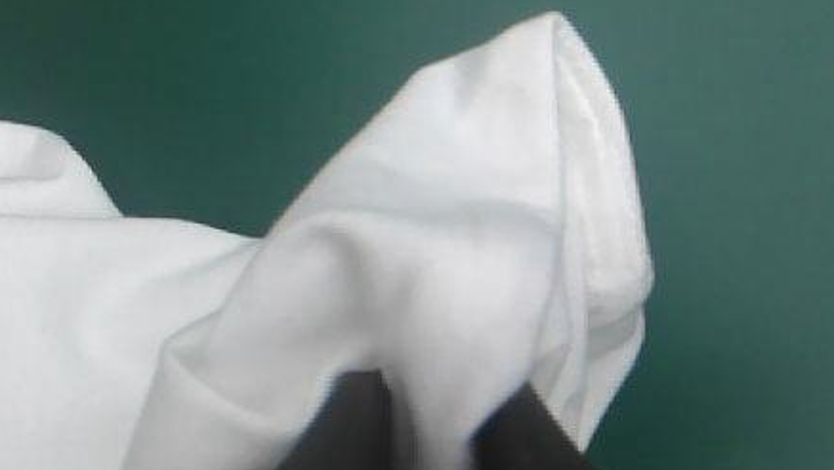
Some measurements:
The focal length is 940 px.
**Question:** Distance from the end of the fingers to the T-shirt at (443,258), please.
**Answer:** Around 3 centimetres, I'd say.

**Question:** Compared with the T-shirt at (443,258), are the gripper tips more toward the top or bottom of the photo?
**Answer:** The gripper tips are nearer the bottom of the photo than the T-shirt at (443,258).

